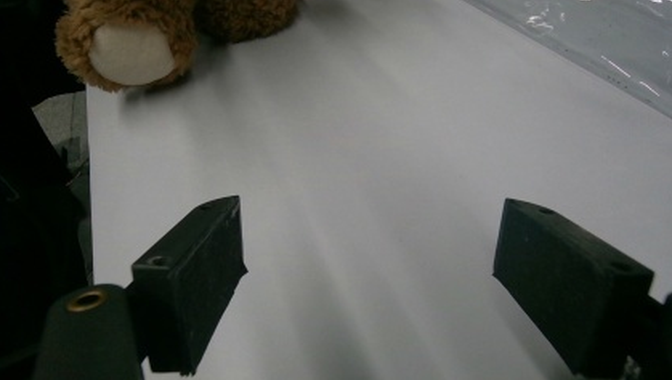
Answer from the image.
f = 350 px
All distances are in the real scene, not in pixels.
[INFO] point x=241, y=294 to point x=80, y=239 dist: 8.3 inches
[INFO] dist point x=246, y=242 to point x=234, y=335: 1.7 inches
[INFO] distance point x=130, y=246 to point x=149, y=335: 5.1 inches
